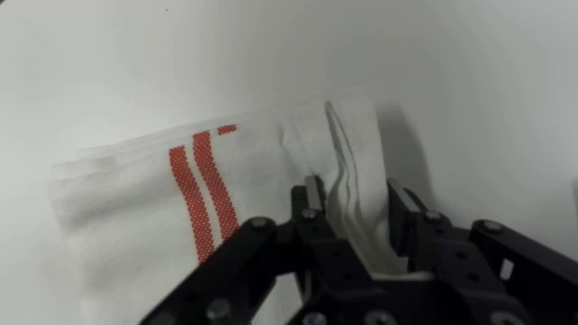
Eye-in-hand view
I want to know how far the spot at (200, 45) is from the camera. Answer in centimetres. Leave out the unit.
22.7
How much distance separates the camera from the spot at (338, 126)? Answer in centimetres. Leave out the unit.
17.8
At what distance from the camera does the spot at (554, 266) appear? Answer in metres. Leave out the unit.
0.102
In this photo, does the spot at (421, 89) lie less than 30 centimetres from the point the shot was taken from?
yes
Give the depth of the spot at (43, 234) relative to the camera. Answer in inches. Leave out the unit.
9.0
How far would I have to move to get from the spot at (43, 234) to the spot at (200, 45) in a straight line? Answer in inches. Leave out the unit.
6.7
